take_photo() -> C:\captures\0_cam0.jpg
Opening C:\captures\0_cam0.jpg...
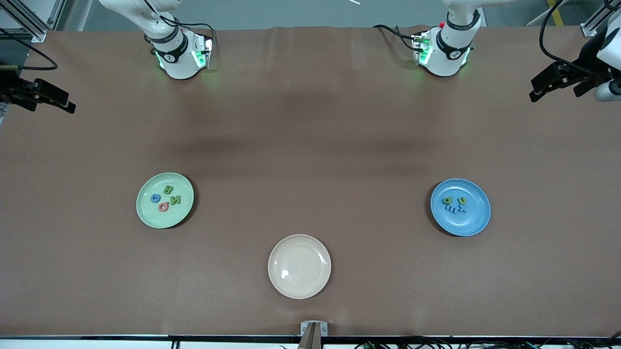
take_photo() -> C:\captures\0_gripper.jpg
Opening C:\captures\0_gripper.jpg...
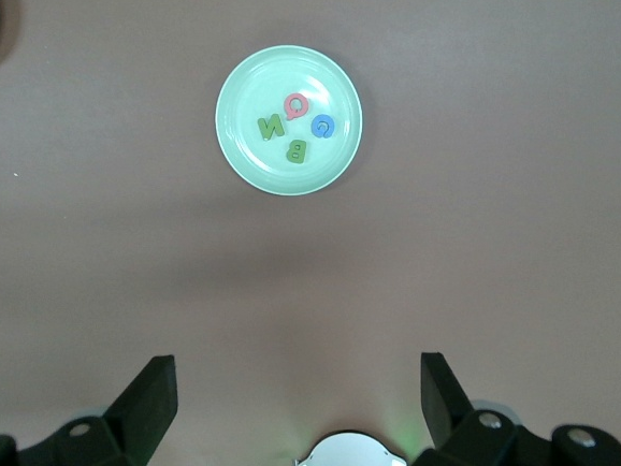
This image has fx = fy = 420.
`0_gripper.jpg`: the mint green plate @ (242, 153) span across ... 20.0 centimetres
